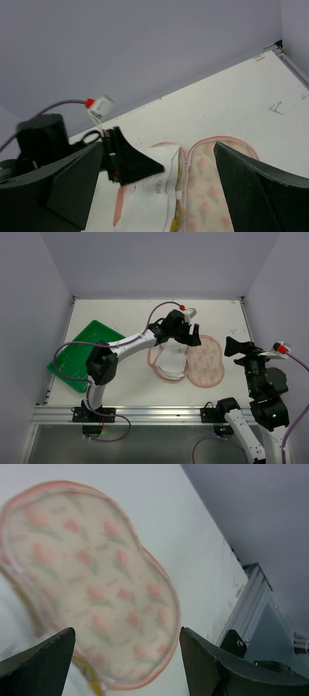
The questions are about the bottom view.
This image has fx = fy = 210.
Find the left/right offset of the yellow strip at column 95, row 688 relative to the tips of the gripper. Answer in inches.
Left 1.9 in
